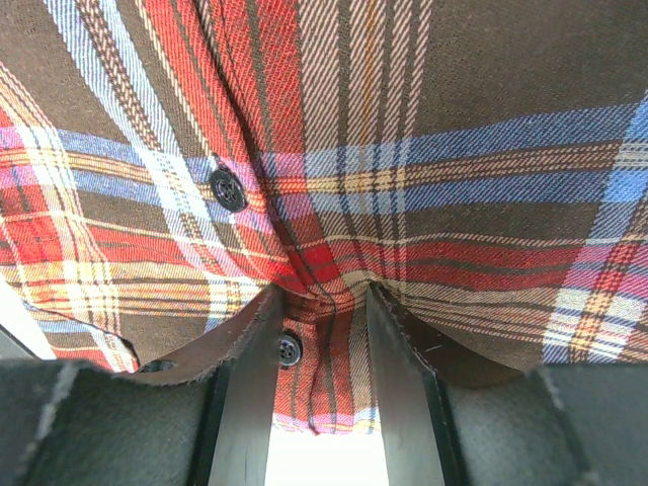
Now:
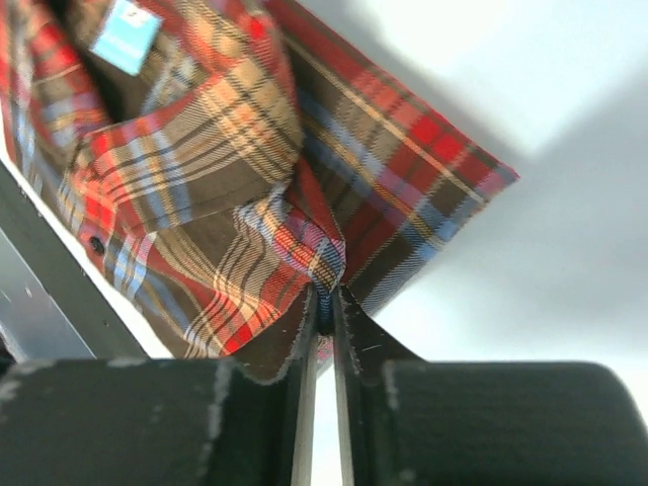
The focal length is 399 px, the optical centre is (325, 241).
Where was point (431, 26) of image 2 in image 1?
out of view
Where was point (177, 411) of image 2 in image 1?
on the gripper
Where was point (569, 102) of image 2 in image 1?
out of view
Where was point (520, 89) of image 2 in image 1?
out of view
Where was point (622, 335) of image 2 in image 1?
out of view
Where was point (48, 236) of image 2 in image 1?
out of view
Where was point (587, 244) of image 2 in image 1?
out of view
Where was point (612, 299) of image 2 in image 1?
out of view
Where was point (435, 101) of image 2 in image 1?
out of view
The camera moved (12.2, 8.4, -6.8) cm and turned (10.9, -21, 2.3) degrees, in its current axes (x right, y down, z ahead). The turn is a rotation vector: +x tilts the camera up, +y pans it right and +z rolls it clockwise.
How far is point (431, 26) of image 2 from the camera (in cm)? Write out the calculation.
In image 1: out of view, so can't triangulate
Depth ~ 13.5 cm
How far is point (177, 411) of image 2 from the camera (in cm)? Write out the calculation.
In image 1: it moves with the camera, so can't triangulate
Depth ~ 3.2 cm
